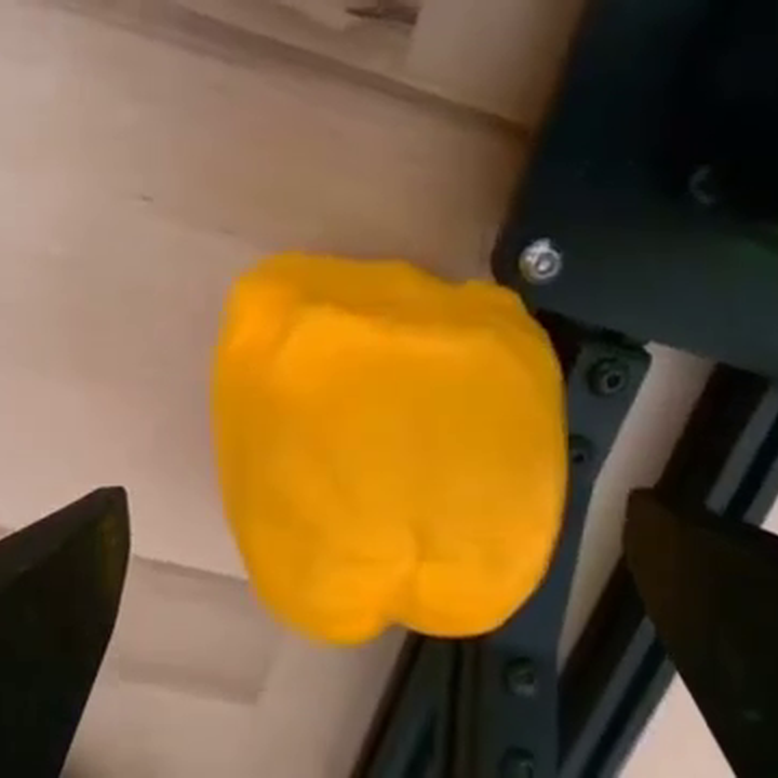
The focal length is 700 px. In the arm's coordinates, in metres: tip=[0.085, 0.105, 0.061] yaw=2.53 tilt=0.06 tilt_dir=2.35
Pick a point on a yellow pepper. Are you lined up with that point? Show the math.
Yellow pepper: at (390, 441)
Going straight down, the gripper lands at: (375, 471)
Gap right in the picture ~ 0.003 m
Gap up in the picture ~ 0.005 m
Picture right, in the arm's axes = (cos(yaw), sin(yaw)) = (cos(2.53), sin(2.53)) = (-0.819, 0.574)
Picture up, in the arm's axes = (-sin(yaw), cos(yaw)) = (-0.574, -0.819)
Move = gap right * picture right + gap up * picture up = 0.003 * (-0.819, 0.574) + 0.005 * (-0.574, -0.819) = (-0.005, -0.002) m
Goal = tip + move = (0.085, 0.105) + (-0.005, -0.002) = (0.080, 0.103) m
Length of the move = sqrt((-0.005)**2 + (-0.002)**2) = 0.005 m
Lined up (within 0.02 m)? 0.005 < 0.02, so yes
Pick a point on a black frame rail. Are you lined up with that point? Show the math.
Black frame rail: at (757, 446)
Going straight down, the gripper lands at: (375, 471)
Gap right in the picture ~ 0.108 m
Gap up in the picture ~ -0.022 m (measured in the arm's xy plane; from this camera angle, the point appears above the landing spot)
Picture right, in the arm's axes = (cos(yaw), sin(yaw)) = (cos(2.53), sin(2.53)) = (-0.819, 0.574)
Picture up, in the arm's axes = (-sin(yaw), cos(yaw)) = (-0.574, -0.819)
Move = gap right * picture right + gap up * picture up = 0.108 * (-0.819, 0.574) + (-0.022) * (-0.574, -0.819) = (-0.076, 0.080) m
Goal = tip + move = (0.085, 0.105) + (-0.076, 0.080) = (0.009, 0.185) m
Length of the move = sqrt((-0.076)**2 + 0.080**2) = 0.110 m
Lined up (within 0.02 m)? 0.110 >= 0.02, so no
